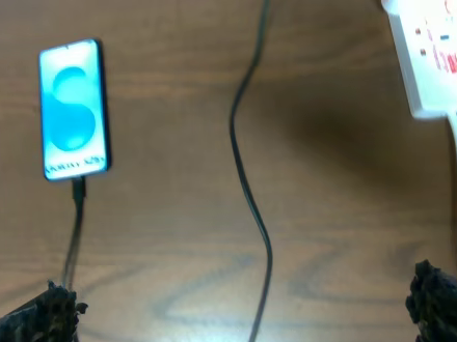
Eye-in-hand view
Q: What would it take, sideways and vertically, for the arm to point at the white adapter at (435, 46)? I need it in metres. Round it.
A: right 0.19 / up 0.06
Q: Tell the distance of the fingers tips to the phone at (76, 141). I need it in metres. Round it. Leave out the unit.
A: 0.33
Q: Distance from the jaw tips to the white adapter at (435, 46) along the approach axis? I need it in metres. Round it. Leave out the unit.
A: 0.27
